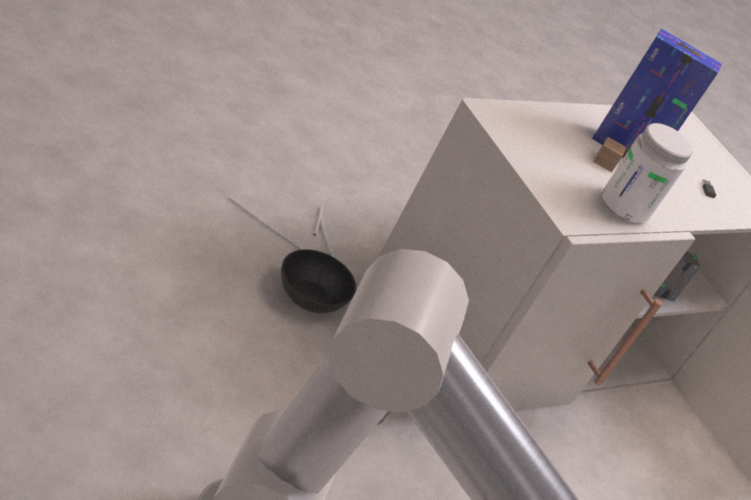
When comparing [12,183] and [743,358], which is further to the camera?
[743,358]

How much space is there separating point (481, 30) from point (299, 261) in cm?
104.1

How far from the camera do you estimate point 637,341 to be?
189.4 cm

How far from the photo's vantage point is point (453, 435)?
3.490ft

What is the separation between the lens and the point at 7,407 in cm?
133.2

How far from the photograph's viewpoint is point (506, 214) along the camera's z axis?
4.892 ft

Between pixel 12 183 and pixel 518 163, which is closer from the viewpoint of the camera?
pixel 518 163

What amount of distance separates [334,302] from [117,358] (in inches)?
13.66

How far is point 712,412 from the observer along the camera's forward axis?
179.8 cm

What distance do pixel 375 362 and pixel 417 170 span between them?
100.2 centimetres

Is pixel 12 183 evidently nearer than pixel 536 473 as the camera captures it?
No

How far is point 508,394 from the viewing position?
1.617 m

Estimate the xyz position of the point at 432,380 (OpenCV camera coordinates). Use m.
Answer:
(0.052, 0.118, 1.048)

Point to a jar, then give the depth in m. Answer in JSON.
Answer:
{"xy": [647, 173], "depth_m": 1.440}

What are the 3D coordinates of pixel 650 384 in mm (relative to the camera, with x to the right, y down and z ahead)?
(431, 212, 1832)

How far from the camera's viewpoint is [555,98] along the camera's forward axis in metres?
2.430

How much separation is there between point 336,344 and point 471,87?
1352 millimetres

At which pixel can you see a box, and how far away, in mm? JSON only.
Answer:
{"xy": [659, 91], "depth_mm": 1547}

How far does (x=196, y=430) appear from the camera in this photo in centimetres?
141.4
